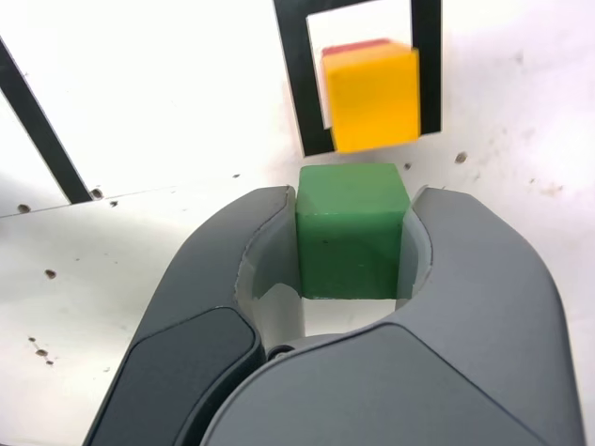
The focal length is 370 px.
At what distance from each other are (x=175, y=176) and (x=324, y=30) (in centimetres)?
14.5

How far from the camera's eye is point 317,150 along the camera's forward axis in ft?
0.864

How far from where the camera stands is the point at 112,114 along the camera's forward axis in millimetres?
250

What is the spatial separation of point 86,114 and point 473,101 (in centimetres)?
26.3

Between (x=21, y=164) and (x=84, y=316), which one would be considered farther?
(x=84, y=316)

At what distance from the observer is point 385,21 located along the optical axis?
0.723ft

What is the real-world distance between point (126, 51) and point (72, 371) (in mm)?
349

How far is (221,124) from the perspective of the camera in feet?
0.832

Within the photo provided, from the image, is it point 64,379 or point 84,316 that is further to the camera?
point 64,379

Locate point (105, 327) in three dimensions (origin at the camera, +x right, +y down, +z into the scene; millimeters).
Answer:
(-191, 104, 361)

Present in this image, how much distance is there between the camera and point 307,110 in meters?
0.248

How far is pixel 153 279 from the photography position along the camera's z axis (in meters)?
0.327

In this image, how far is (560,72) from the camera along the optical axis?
0.235m

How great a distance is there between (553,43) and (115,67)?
277 mm

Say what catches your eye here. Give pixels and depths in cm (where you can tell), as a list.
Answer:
- yellow cube (373, 98): 16.7 cm
- red cube (354, 47)
- green cube (352, 240)

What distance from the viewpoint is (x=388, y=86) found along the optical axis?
0.538ft

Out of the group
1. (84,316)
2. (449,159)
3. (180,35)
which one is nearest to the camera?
(180,35)

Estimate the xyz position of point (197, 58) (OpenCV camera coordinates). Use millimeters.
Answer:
(-63, -104, 232)
